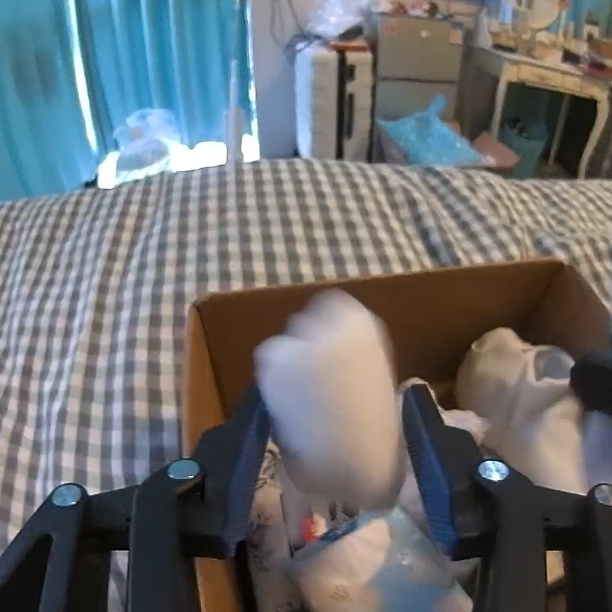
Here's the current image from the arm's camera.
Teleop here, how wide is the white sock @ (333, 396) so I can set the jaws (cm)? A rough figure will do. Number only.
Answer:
4
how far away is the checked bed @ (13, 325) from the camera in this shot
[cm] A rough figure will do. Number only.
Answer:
27
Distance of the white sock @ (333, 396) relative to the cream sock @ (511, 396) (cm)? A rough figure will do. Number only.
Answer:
14
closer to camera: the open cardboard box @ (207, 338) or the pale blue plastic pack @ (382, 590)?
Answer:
pale blue plastic pack
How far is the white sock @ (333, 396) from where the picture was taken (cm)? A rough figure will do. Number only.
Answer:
10
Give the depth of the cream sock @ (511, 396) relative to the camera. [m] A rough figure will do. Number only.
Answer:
0.19
